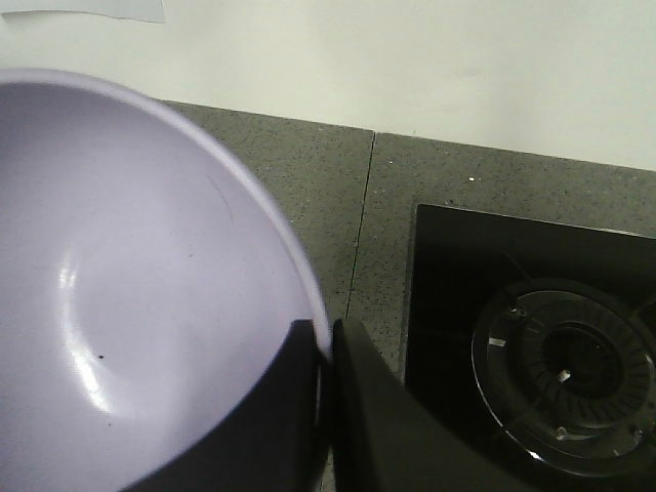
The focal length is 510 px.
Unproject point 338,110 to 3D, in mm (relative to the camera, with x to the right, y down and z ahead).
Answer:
(5, -149, 613)

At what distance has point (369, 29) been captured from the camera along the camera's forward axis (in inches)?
20.50

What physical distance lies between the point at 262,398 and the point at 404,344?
0.413 meters

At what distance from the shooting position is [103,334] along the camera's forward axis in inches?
6.78

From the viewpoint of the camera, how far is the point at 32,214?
158 millimetres

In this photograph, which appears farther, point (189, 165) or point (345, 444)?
point (189, 165)

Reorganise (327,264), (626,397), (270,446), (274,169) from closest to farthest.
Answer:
(270,446) → (626,397) → (327,264) → (274,169)

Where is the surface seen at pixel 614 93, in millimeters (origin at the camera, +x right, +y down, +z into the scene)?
(288, -145, 533)

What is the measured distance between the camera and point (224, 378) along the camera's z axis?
0.159 m

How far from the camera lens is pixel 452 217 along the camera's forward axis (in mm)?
559

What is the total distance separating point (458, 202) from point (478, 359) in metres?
0.185

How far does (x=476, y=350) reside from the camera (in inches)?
18.51

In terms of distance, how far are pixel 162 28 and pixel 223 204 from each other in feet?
1.621

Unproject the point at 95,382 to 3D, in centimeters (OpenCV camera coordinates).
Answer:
(-8.0, 5.0, 17.2)

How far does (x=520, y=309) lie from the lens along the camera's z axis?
482mm

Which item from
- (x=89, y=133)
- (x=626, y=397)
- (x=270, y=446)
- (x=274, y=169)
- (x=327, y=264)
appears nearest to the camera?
(x=270, y=446)

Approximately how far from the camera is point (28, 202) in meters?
0.155

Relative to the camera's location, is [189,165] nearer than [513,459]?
Yes

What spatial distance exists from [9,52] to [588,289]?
0.707 meters

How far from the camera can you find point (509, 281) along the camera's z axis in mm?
512

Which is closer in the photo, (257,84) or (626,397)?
(626,397)

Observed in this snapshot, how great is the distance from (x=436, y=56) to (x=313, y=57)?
132mm

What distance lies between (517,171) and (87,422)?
541 millimetres
